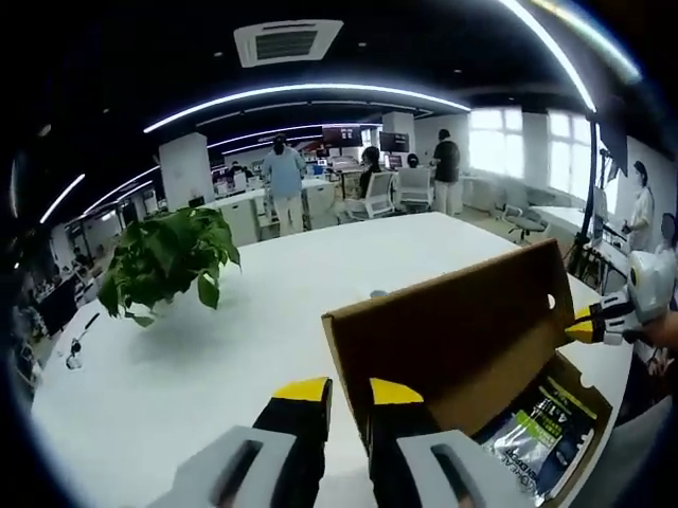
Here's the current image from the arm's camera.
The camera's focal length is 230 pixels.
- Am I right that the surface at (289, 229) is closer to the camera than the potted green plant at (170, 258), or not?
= No.
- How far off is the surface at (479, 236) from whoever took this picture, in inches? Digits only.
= 32.3
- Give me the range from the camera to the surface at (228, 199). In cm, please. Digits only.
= 291.3
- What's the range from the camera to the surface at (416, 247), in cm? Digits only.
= 75.5
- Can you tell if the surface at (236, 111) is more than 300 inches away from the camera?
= No.
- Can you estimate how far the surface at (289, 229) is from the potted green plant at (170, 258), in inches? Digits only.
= 100.5
